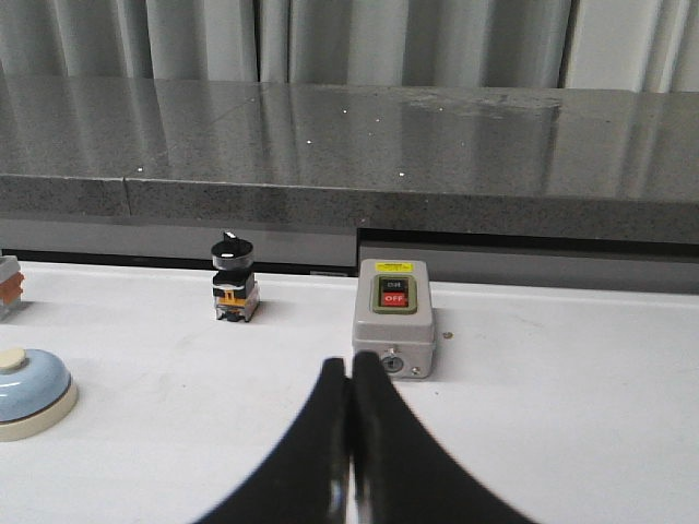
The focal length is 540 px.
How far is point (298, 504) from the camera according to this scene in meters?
0.063

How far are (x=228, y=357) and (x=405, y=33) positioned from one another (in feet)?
2.674

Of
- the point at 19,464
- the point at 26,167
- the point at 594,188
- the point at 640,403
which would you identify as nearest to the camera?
the point at 19,464

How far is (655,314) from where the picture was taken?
47.9 centimetres

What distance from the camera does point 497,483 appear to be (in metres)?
0.316

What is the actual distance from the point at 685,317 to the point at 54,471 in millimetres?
502

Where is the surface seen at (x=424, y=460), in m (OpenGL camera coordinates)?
(0.011, -0.029, -0.074)

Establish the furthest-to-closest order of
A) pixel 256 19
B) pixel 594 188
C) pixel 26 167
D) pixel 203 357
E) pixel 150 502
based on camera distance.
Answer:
pixel 256 19 → pixel 26 167 → pixel 594 188 → pixel 203 357 → pixel 150 502

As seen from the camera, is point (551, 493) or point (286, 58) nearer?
point (551, 493)

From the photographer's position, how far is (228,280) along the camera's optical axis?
447mm

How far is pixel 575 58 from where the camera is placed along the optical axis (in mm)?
1010

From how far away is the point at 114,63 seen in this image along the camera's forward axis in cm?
113.3

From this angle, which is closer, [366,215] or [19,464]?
[19,464]

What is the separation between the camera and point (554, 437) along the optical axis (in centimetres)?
34.7

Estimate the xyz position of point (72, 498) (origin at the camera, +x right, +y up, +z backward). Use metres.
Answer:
(-0.154, -0.140, -0.305)

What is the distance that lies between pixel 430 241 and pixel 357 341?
17.3 cm

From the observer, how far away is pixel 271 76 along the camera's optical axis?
3.516ft

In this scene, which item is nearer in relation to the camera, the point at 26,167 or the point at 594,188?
the point at 594,188

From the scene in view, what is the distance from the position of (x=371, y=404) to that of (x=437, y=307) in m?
0.408

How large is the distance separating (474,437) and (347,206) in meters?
0.235

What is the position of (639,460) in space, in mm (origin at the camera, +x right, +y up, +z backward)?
(179, -128, -331)

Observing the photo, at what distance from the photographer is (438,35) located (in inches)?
42.48

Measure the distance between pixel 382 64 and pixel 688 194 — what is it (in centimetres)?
71.8
